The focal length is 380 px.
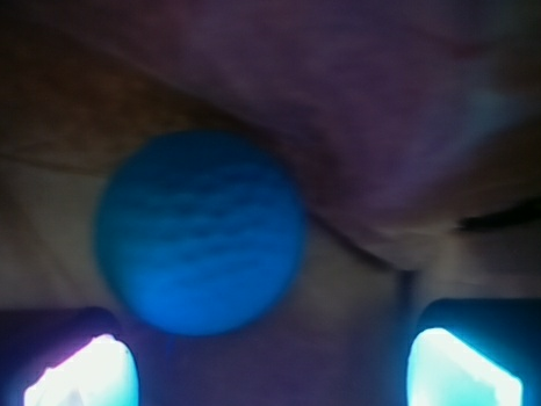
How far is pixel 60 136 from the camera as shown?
82 millimetres

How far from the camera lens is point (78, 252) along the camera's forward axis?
0.261 ft

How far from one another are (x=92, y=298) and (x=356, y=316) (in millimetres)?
63

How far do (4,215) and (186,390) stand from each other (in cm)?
5.3

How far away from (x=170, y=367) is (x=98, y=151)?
5.0 cm

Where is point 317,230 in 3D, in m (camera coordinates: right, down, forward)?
(0.012, 0.007, 0.101)

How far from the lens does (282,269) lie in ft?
0.237

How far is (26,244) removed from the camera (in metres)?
0.076

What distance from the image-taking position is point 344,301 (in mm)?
98

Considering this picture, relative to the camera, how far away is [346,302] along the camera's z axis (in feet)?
0.322

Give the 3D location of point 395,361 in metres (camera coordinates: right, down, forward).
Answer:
(0.032, 0.041, 0.098)

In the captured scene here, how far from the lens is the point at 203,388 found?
80 mm

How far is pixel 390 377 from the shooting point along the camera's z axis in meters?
0.096

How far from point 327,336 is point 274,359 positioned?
1.5cm

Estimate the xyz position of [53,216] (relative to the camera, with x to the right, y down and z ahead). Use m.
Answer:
(-0.046, 0.003, 0.080)

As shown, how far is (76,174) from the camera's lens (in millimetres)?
84
